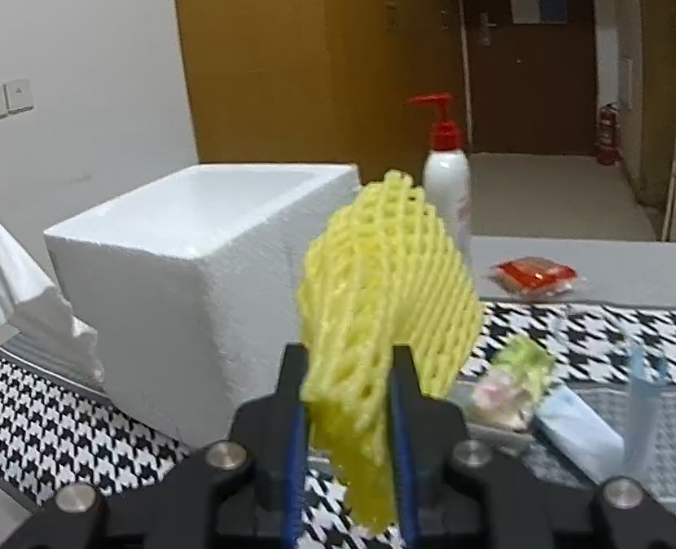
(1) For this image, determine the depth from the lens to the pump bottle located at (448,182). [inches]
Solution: 17.3 inches
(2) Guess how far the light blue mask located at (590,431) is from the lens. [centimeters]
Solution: 28.3 centimeters
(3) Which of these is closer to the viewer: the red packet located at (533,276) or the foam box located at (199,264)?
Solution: The foam box
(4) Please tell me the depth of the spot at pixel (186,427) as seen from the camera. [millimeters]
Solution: 328 millimeters
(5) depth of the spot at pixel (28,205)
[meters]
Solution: 1.160 meters
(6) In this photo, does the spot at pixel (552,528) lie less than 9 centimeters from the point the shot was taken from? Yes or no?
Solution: Yes
